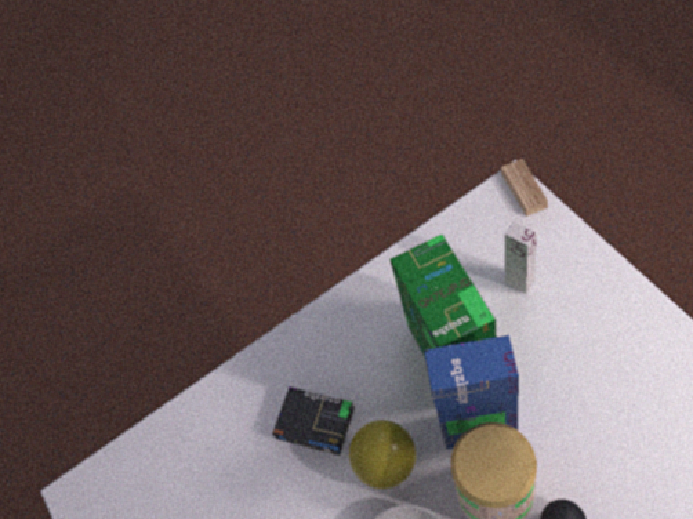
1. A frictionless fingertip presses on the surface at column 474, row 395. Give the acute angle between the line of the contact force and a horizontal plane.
About 0 degrees
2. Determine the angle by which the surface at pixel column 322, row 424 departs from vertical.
About 90 degrees
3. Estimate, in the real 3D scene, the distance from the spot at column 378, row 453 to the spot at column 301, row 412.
About 11.7 cm
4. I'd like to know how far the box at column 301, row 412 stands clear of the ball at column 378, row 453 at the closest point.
About 1.9 cm
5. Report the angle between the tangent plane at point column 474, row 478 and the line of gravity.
About 90 degrees
